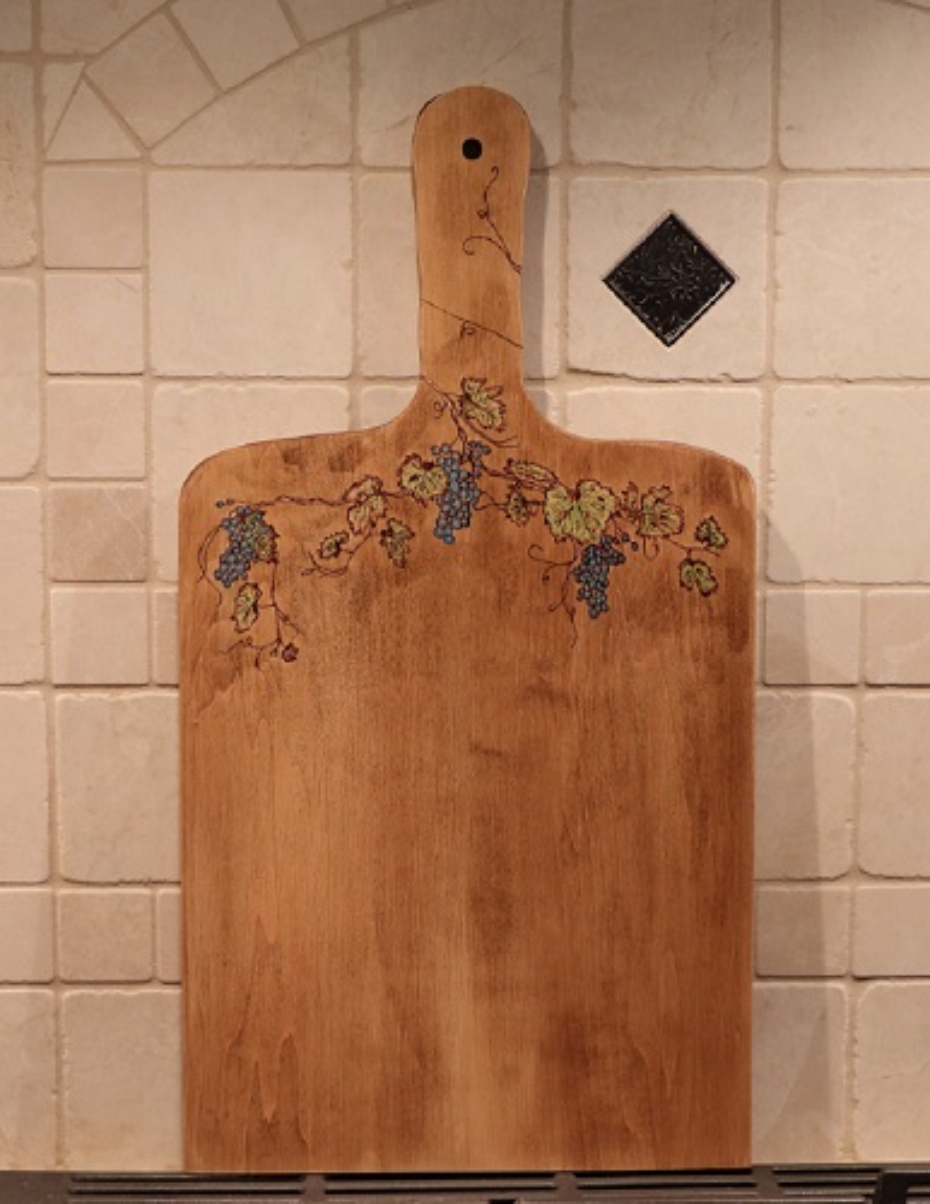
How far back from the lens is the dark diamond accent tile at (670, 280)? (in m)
1.245 m

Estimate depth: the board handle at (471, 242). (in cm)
121.8 cm

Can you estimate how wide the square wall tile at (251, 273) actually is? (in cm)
10.0 cm

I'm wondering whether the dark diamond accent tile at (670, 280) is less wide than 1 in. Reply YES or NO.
NO

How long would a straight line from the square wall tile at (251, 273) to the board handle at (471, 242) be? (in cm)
11.1 cm

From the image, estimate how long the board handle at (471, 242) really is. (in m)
0.166 m

